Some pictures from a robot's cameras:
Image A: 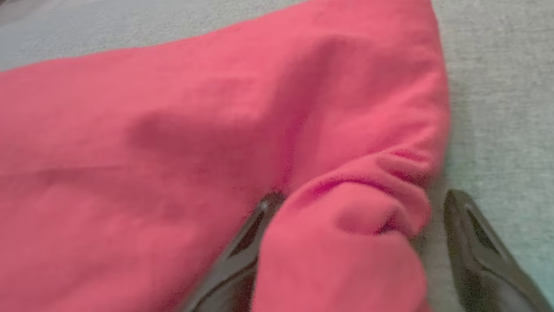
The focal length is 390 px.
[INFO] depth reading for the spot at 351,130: 10 cm
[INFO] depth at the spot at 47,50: 28 cm
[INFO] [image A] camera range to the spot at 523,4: 14 cm
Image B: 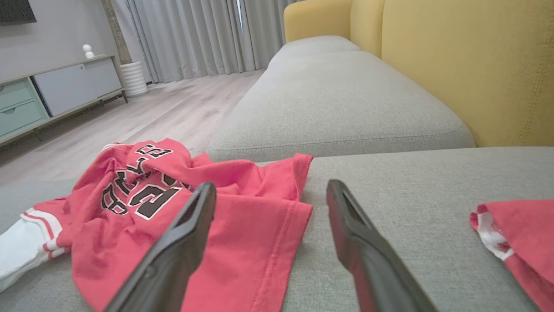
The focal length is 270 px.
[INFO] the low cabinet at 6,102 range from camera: 167 cm
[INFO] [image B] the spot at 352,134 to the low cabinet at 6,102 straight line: 223 cm
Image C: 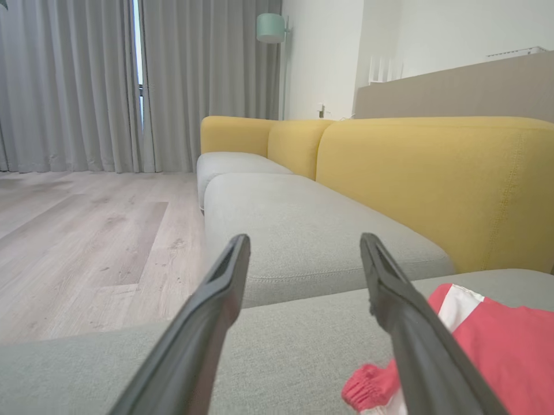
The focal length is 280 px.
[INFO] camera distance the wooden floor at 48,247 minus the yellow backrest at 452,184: 63 cm
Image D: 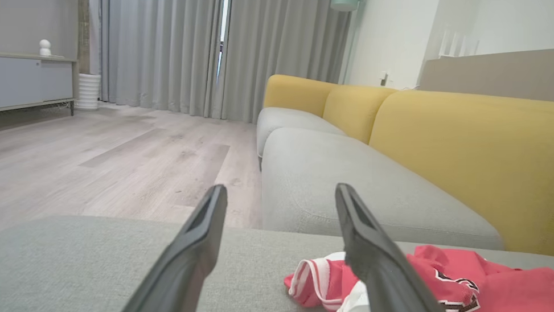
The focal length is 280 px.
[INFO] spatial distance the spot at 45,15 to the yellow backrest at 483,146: 329 cm
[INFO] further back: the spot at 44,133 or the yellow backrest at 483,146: the spot at 44,133
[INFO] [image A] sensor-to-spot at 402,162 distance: 8 cm
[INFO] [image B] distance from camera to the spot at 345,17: 239 cm
